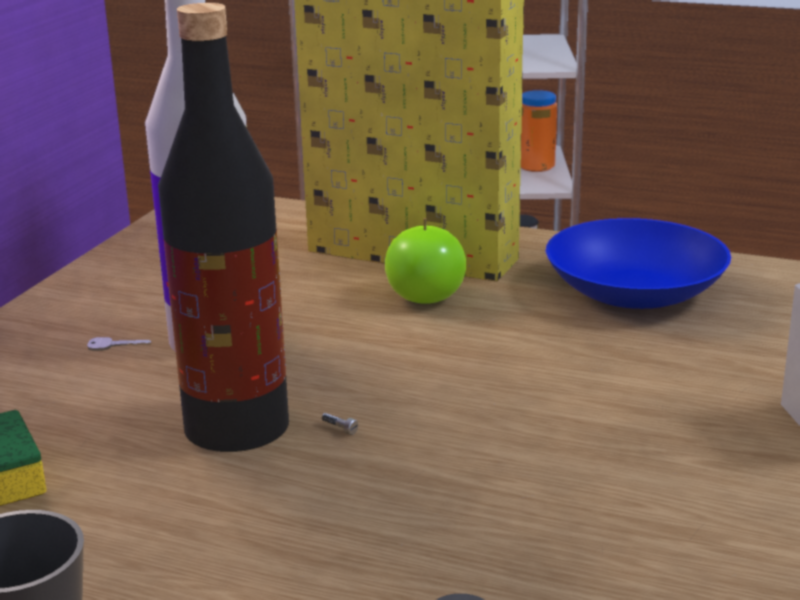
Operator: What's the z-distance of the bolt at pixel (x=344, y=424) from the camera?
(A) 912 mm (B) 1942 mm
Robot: (A)
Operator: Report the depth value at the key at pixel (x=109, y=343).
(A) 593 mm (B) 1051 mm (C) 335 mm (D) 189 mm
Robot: (B)
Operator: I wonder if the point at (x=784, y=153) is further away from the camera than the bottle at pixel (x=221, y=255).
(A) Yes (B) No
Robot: (A)
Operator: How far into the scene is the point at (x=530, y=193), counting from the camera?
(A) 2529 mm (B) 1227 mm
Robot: (A)
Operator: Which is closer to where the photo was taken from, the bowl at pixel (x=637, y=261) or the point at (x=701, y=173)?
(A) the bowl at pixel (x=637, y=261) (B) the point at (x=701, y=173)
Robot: (A)
